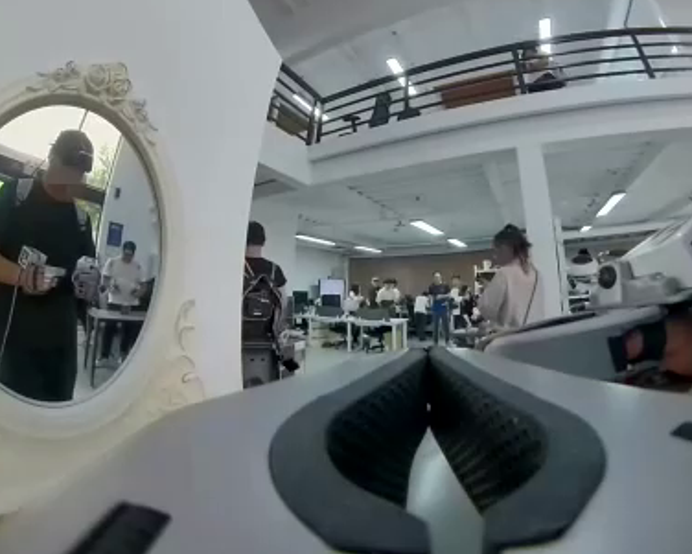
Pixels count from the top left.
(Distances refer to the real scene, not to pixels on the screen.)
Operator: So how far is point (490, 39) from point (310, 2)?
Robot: Close to 285.6 centimetres.
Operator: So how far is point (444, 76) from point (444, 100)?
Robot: Close to 31.2 centimetres.
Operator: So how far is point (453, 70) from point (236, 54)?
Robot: Close to 275.3 centimetres.
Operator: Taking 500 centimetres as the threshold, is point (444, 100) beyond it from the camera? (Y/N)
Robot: N
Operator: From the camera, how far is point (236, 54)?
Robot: Point (236, 54) sits about 70.4 centimetres away.
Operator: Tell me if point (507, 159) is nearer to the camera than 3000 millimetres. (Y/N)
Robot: Y
